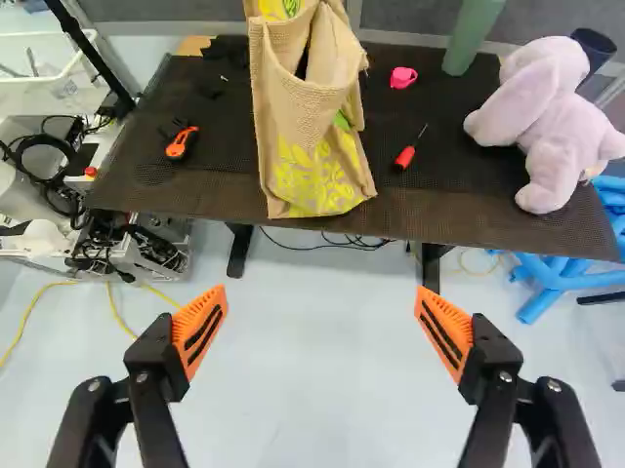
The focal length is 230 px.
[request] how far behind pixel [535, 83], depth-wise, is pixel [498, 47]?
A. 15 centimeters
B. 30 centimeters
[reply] B.
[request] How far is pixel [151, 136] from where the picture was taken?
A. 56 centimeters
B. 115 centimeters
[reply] A.
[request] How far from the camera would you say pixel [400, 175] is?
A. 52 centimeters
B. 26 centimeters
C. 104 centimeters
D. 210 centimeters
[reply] A.
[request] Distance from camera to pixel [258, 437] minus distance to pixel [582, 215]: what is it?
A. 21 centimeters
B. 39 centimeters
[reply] B.
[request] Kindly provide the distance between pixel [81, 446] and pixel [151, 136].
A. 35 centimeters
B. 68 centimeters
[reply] B.
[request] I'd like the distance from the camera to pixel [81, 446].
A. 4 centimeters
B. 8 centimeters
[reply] B.
